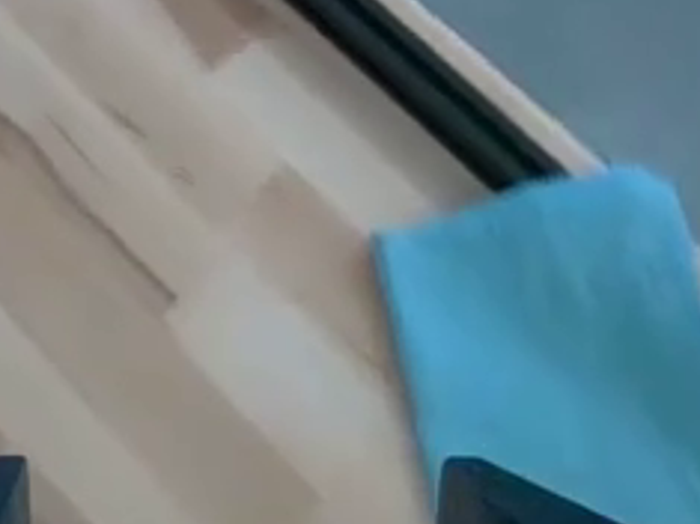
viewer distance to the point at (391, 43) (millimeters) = 435
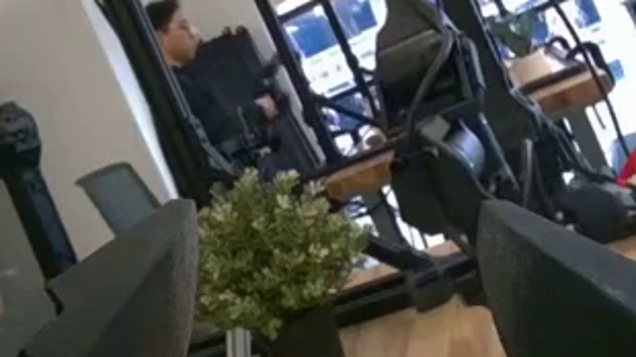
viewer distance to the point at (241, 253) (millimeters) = 633
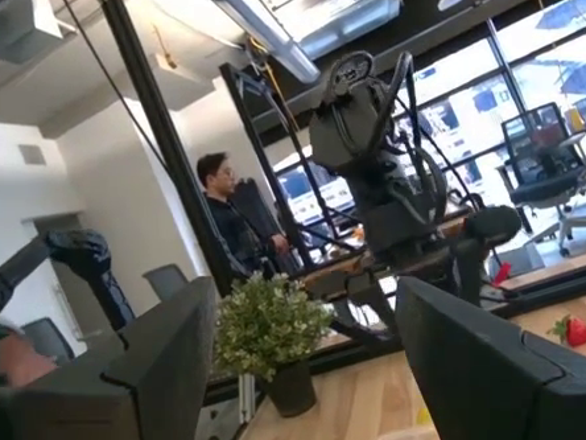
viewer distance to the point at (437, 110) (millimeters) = 4298
